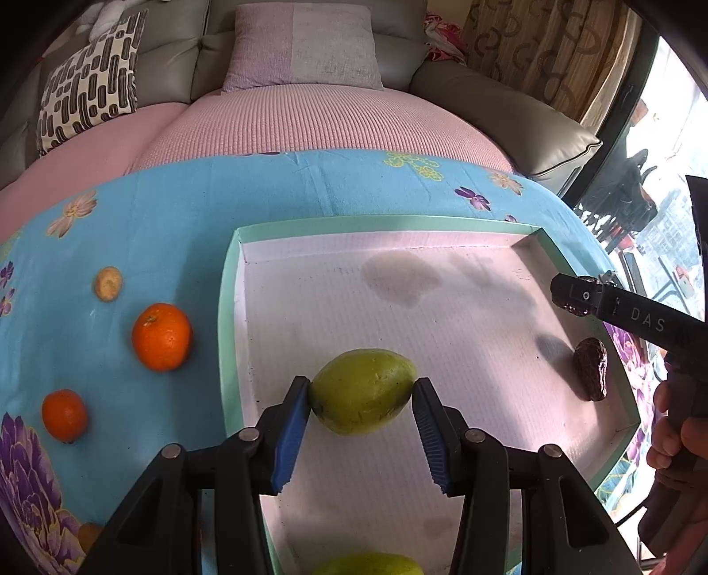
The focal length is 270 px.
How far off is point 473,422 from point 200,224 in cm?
24.8

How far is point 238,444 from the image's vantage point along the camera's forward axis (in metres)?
0.070

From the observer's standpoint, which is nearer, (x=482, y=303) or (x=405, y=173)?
(x=482, y=303)

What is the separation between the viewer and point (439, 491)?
119 millimetres

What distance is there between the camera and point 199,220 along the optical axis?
19.0 cm

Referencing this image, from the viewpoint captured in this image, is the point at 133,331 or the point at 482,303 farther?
the point at 482,303

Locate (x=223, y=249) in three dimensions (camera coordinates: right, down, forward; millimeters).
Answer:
(-101, -47, 180)

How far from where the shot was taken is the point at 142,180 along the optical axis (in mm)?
206

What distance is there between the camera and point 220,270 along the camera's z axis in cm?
17.0

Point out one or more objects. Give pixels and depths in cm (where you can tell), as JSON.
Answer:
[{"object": "green mango", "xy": [362, 391], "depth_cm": 10.4}, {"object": "blue flowered cloth", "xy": [176, 220], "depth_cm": 18.6}, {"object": "small tan fruit", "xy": [108, 284]}, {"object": "mint-rimmed tray", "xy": [227, 310], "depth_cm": 12.7}]

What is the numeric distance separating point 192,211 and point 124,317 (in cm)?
11.0

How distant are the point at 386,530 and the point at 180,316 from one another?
0.157 meters

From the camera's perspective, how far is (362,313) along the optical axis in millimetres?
170

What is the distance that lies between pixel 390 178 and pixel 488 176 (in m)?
0.189

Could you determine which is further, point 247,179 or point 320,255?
point 247,179

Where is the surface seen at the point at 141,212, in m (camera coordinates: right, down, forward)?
(-0.205, -0.094, 0.183)

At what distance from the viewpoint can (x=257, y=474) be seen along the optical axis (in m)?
0.064

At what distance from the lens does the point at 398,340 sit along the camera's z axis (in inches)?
6.46
